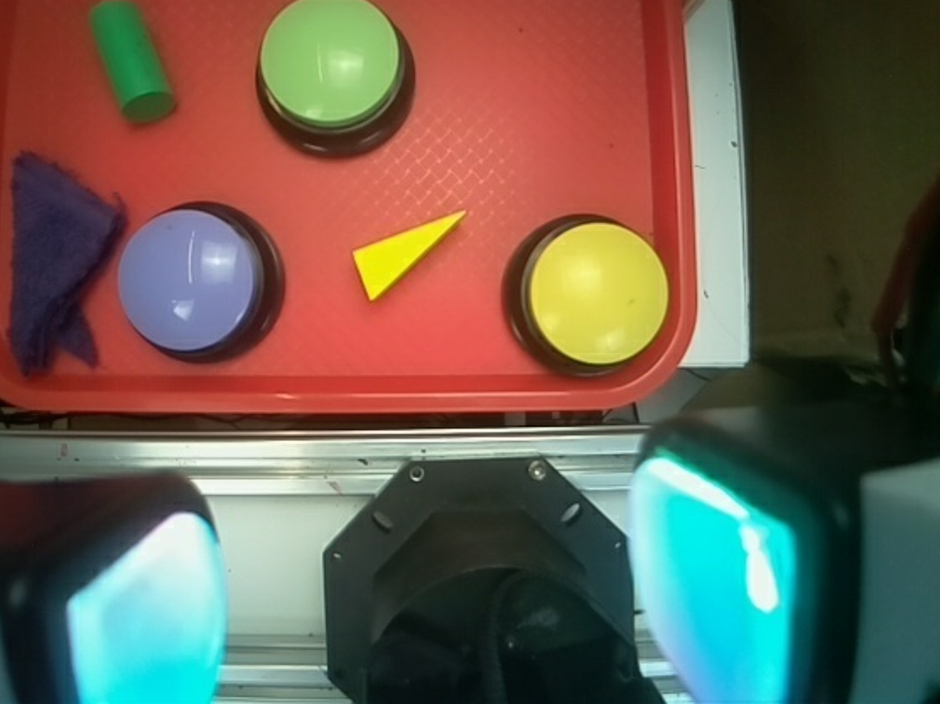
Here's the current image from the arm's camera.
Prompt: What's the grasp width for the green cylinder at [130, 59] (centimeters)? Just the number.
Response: 2.8

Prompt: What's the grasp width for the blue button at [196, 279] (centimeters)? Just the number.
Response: 7.0

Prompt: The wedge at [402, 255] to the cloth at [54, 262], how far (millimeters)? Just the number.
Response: 185

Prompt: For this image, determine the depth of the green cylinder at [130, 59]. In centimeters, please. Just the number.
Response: 27.2

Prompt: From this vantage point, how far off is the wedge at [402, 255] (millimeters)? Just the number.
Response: 263

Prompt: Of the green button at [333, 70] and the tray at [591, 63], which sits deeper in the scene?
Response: tray

